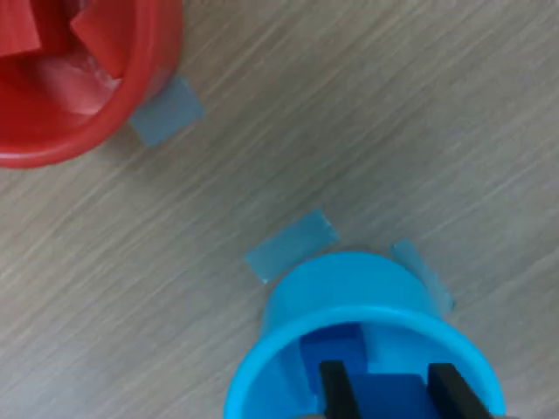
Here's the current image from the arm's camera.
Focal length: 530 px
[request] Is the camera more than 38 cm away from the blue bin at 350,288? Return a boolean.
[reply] False
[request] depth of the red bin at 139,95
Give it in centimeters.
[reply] 16.2 cm.
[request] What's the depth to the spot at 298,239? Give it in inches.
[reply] 9.8 in.
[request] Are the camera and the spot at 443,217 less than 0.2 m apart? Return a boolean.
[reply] False
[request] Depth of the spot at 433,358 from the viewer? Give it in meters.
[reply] 0.249 m.
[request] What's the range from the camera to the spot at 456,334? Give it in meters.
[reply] 0.179 m.
